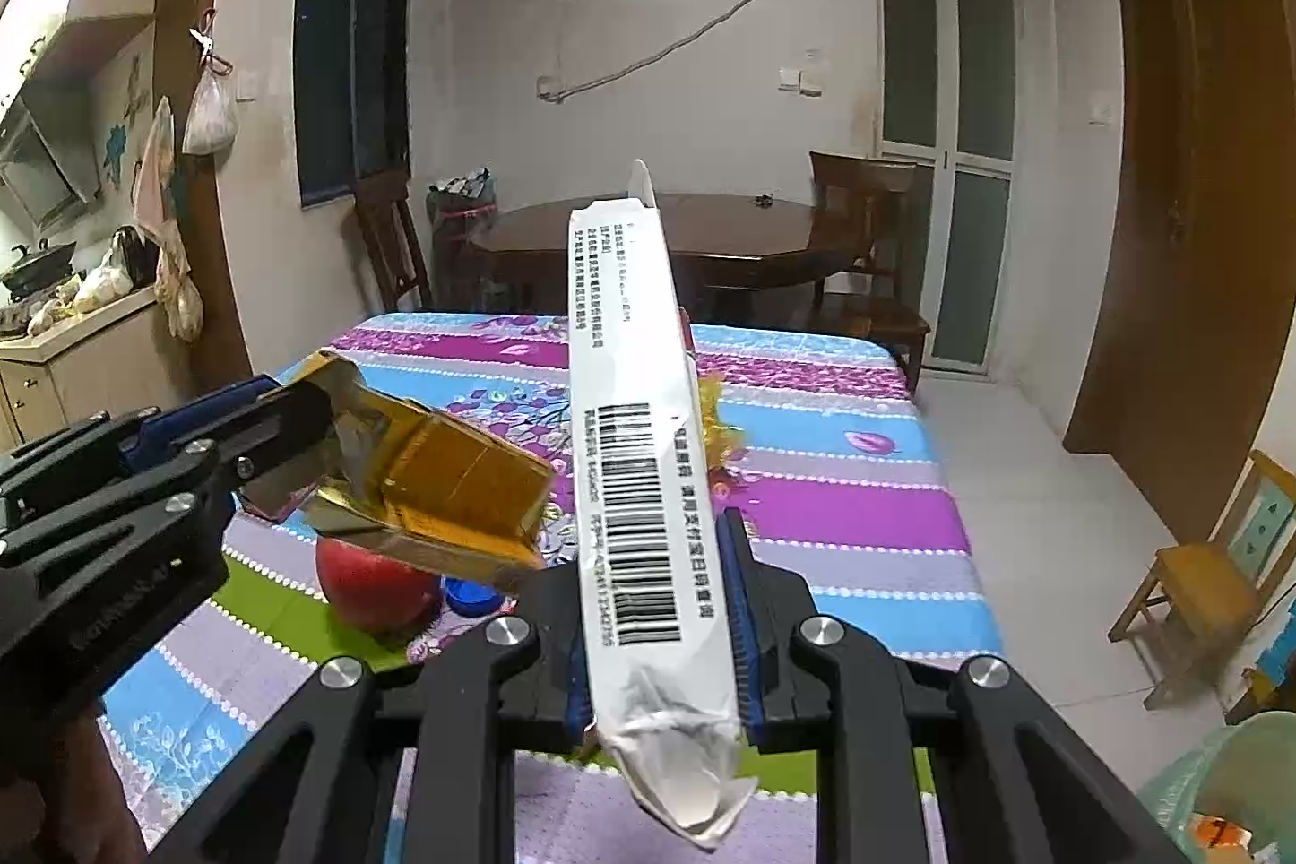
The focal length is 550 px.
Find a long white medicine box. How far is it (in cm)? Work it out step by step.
Location: (641, 450)
Edges: (576, 519), (711, 501)
Apparent size = √((711 − 576)² + (519 − 501)²) = 136 px
True size ≈ 2.0 cm
Distance = focal length × true size / apparent size = 550 × 2.0 / 136 = 8.1 cm
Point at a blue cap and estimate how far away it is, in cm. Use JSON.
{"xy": [470, 598], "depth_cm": 29.8}
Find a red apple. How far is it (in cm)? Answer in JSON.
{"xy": [376, 593], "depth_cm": 26.7}
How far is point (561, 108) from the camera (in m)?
2.099
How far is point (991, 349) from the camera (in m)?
2.215
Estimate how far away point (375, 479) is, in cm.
16.5
